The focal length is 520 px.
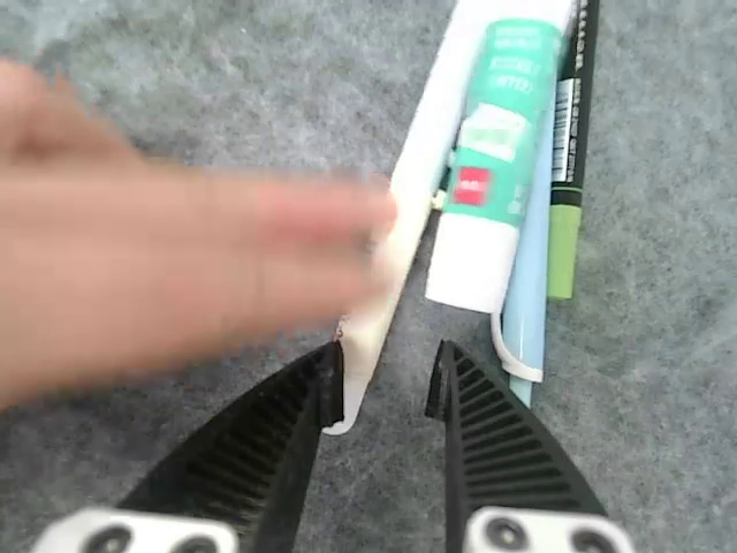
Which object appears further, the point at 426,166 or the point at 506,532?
the point at 426,166

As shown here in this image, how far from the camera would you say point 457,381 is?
0.113 metres

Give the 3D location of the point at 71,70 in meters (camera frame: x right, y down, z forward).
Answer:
(-0.074, -0.050, 0.125)

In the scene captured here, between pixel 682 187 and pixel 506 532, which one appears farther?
pixel 682 187

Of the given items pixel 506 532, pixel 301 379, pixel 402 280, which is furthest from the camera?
pixel 402 280

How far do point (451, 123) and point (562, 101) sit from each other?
30 mm

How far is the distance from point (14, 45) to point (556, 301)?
0.153 m

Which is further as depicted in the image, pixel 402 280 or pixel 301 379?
pixel 402 280

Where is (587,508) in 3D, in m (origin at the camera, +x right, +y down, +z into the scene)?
(0.032, 0.036, 0.080)

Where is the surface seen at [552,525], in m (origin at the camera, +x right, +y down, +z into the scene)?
(0.024, 0.034, 0.072)

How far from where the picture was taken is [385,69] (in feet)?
0.462

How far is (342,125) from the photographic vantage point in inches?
5.42

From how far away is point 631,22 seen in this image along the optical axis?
6.17 inches

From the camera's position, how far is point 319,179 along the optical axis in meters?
0.136

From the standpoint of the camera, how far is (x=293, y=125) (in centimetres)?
13.5

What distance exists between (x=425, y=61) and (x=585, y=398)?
104 millimetres

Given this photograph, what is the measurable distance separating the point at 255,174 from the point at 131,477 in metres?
0.080

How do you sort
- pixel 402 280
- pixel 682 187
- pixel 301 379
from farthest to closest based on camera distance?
pixel 682 187
pixel 402 280
pixel 301 379

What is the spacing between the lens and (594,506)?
3.18 inches

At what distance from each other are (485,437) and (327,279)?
4.2 cm

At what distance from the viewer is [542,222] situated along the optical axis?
13.2 centimetres

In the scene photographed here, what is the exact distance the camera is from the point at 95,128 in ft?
0.323
